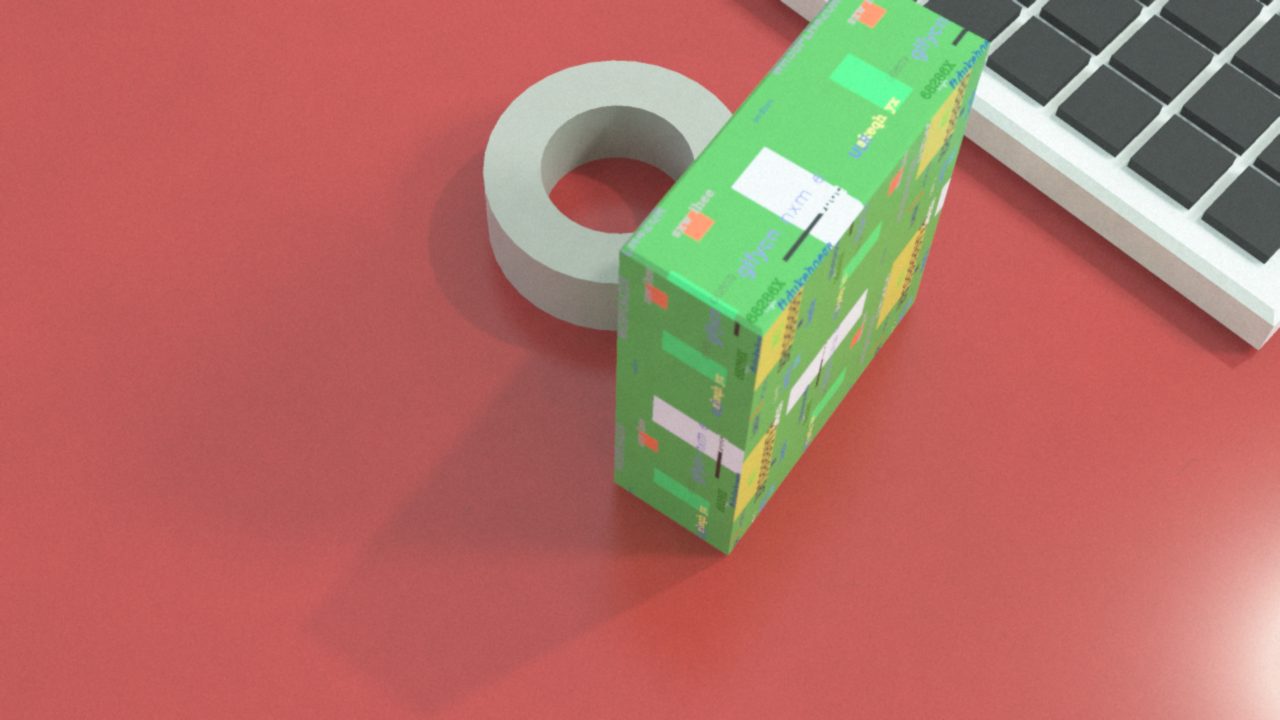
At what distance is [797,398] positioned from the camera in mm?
341

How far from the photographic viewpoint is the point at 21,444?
1.232 ft

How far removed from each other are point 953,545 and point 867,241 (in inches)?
3.10

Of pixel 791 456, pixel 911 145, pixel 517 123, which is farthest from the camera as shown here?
pixel 517 123

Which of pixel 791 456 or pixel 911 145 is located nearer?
pixel 911 145

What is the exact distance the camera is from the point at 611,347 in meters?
0.389

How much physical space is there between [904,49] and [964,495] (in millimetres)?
100

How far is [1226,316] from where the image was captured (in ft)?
1.279

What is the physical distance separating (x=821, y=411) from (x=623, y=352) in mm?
60

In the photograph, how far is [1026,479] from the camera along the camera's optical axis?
0.376 meters

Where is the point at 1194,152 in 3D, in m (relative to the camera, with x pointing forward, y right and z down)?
(0.395, 0.117, -0.044)

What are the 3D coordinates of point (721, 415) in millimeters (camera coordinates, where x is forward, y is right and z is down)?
(320, 14, 9)

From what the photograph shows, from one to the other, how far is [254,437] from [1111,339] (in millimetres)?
178

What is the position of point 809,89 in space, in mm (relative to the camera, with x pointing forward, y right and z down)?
(312, 28, -45)

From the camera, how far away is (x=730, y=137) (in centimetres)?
30.7

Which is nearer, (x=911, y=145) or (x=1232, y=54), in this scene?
(x=911, y=145)

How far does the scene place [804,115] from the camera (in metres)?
0.310

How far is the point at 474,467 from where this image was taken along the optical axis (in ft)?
1.231

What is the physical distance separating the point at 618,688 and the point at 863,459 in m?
0.069

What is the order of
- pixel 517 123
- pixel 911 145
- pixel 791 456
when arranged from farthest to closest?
pixel 517 123, pixel 791 456, pixel 911 145

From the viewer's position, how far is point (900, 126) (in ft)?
1.014

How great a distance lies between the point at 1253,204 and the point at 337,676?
0.209 metres
